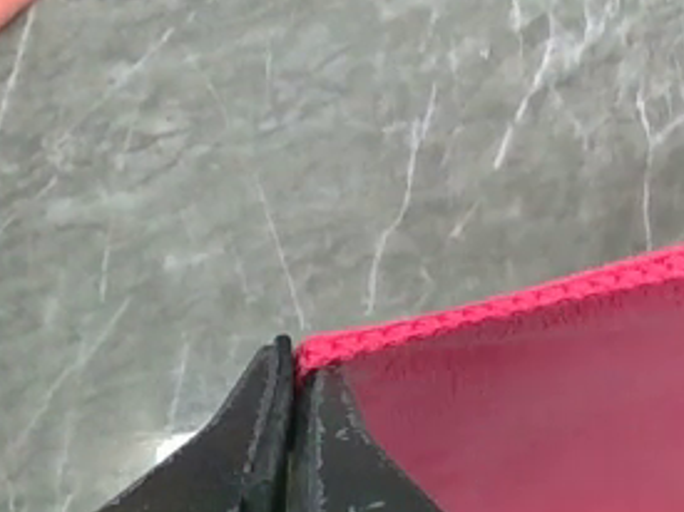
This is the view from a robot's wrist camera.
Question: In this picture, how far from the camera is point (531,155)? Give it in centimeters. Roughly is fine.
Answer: 52 centimeters

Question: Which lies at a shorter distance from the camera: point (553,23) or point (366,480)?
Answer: point (366,480)

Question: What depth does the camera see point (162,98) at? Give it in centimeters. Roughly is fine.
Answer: 54 centimeters

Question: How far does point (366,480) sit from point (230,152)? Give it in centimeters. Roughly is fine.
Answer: 44 centimeters

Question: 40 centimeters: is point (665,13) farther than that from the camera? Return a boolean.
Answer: true

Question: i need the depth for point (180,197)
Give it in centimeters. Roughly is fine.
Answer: 52 centimeters

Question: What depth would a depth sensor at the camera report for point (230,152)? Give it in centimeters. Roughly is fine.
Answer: 53 centimeters

